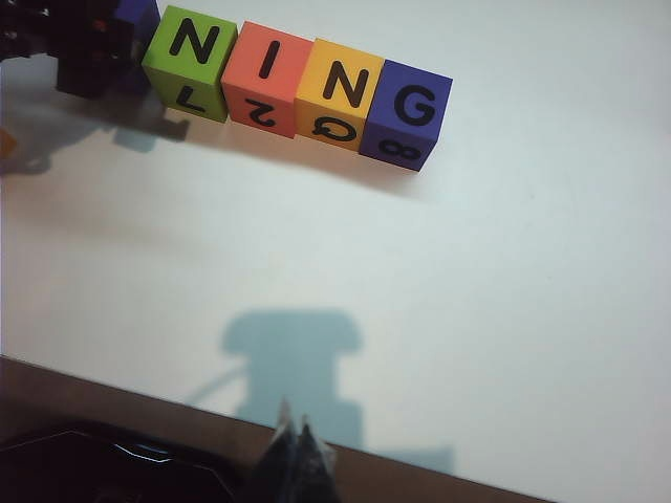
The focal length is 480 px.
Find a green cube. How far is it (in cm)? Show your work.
Location: (190, 49)
Edge pixels: (147, 50), (222, 70)
Size in the image = sqrt((222 - 147)^2 + (70 - 50)^2) = 78 px
Physical size ≈ 5.2 cm
Distance from the camera = focal length * physical size / size in the image = 480 * 5.2 / 78 = 32.0 cm
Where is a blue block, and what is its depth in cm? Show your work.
Location: (404, 121)
Edge pixels: (392, 162), (420, 69)
Size in the image = sqrt((420 - 392)^2 + (162 - 69)^2) = 97 px
Physical size ≈ 6.9 cm
Distance from the camera = focal length * physical size / size in the image = 480 * 6.9 / 97 = 34.1 cm
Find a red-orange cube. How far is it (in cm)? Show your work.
Location: (262, 75)
Edge pixels: (252, 126), (280, 32)
Size in the image = sqrt((280 - 252)^2 + (126 - 32)^2) = 98 px
Physical size ≈ 7.0 cm
Distance from the camera = focal length * physical size / size in the image = 480 * 7.0 / 98 = 34.3 cm
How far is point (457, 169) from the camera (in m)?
0.380
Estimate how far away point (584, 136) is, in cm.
39.9
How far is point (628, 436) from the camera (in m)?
0.341
